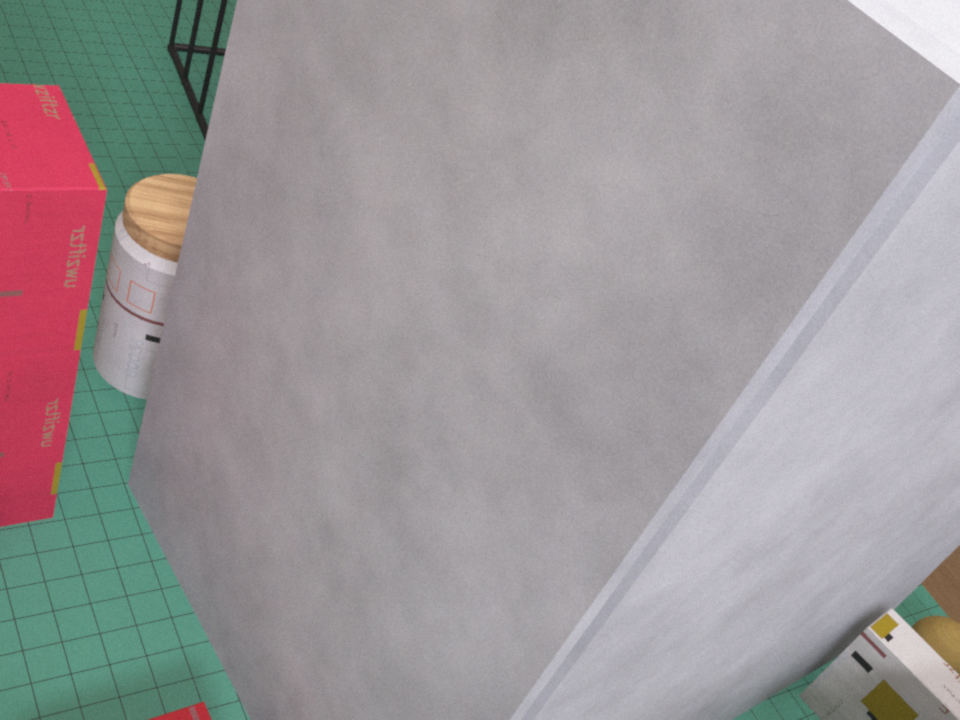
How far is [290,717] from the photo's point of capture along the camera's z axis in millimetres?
483

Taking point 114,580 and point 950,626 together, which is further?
point 950,626

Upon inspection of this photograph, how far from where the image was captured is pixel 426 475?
0.370 metres

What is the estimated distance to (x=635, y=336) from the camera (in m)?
0.285

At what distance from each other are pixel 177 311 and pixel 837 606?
349 millimetres

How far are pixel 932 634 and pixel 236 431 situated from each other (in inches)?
17.96

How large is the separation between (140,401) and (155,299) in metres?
0.081

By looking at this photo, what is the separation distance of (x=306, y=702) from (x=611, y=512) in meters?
0.224

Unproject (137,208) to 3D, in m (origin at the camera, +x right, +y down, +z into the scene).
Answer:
(-0.177, -0.078, 0.568)

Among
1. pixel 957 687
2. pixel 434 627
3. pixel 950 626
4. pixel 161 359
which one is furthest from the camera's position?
pixel 950 626

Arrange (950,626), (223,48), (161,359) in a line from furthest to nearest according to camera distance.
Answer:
(223,48) > (950,626) > (161,359)

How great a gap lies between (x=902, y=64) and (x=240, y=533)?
0.360 m

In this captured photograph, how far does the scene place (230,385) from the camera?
0.473 metres

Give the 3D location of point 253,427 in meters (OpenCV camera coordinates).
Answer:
(-0.096, 0.028, 0.463)

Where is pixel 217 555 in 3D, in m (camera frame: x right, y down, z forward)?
(-0.123, 0.092, 0.514)

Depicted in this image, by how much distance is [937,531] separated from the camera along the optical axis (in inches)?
21.76

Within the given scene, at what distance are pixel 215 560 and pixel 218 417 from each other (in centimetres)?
7.5

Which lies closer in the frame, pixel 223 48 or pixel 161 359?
pixel 161 359

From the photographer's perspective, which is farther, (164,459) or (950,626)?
(950,626)

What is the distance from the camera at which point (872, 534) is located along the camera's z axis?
0.461 meters

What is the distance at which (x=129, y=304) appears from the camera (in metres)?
0.588

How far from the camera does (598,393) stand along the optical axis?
0.982 feet

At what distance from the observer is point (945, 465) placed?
44.4 centimetres
